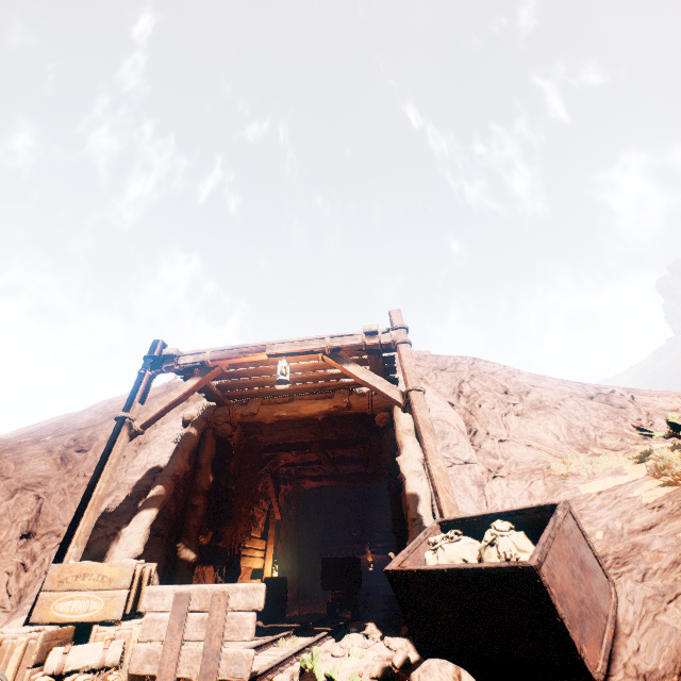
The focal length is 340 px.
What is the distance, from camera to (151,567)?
479cm

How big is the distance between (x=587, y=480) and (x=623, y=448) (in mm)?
1598

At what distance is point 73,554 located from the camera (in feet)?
15.9

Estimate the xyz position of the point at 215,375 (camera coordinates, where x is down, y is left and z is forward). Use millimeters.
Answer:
(649, 2348, 6395)

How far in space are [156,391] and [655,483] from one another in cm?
1420

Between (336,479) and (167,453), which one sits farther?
(336,479)

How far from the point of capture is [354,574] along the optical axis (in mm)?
9617

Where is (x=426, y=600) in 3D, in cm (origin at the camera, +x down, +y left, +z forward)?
(225, -74, 295)

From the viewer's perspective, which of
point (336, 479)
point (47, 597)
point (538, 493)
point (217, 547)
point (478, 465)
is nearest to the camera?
point (47, 597)

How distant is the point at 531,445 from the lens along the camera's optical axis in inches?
252

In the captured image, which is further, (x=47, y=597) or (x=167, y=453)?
(x=167, y=453)

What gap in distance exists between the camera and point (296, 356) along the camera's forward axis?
677 centimetres

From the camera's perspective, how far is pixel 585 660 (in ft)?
7.07

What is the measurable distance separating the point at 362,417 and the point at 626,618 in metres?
6.00

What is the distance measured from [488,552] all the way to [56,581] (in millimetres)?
5181

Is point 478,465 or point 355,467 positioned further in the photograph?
point 355,467

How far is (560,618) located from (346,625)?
762cm

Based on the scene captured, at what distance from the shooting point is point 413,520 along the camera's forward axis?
5.11 meters

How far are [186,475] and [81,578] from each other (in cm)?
336

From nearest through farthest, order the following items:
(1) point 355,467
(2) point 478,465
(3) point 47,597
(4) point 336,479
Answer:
(3) point 47,597 < (2) point 478,465 < (4) point 336,479 < (1) point 355,467

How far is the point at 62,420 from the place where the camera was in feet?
41.1

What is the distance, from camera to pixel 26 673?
347cm

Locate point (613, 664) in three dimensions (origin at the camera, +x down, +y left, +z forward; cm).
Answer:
(236, -199, 248)
